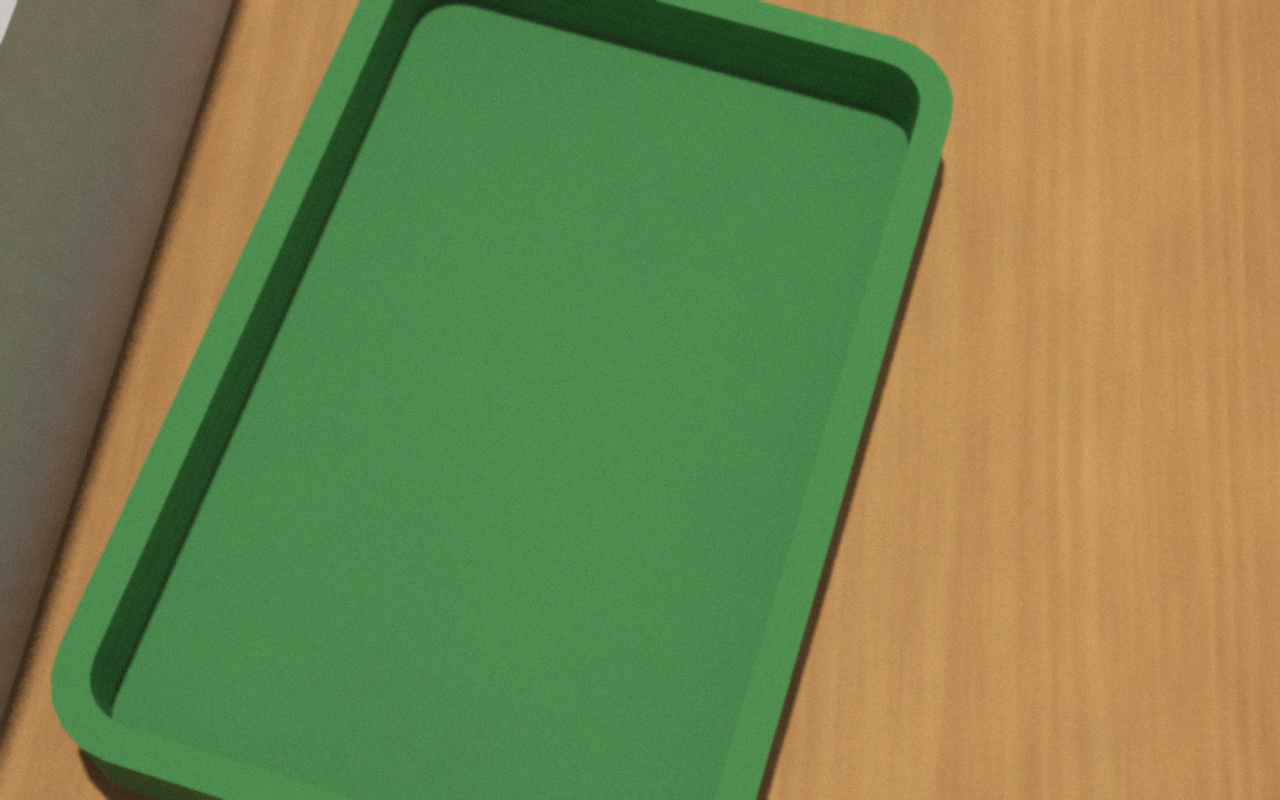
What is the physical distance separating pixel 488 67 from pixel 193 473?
90 mm

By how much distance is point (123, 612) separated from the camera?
0.907 feet

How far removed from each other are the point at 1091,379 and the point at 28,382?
0.164 meters

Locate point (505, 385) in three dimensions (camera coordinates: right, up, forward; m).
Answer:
(-0.021, 0.002, 0.305)

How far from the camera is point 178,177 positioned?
32.4 centimetres

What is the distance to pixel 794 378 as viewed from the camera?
30.6 cm

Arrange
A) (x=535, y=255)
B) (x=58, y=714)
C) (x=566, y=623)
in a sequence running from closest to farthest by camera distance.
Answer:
(x=58, y=714)
(x=566, y=623)
(x=535, y=255)

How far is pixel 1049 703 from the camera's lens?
28.7cm

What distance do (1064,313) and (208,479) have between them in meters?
0.141

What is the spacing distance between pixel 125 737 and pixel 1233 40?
0.221 meters

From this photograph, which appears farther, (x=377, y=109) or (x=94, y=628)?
(x=377, y=109)

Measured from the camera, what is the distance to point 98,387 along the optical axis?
0.990ft

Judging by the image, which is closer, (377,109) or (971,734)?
(971,734)

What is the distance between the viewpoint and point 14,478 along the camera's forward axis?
0.894 ft

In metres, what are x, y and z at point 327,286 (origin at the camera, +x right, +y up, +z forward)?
(-0.051, 0.018, 0.312)

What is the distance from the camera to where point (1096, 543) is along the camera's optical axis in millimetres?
298

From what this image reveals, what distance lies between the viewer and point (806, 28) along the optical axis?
31.9 cm

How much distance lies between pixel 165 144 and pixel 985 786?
16.6cm

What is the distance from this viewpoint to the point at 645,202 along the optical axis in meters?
0.320

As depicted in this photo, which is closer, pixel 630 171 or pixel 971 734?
pixel 971 734

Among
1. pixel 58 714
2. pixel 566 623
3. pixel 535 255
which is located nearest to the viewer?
pixel 58 714

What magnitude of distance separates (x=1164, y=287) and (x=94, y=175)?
17.2 centimetres

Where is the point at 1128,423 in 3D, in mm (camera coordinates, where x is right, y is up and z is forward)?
(78, -4, 308)
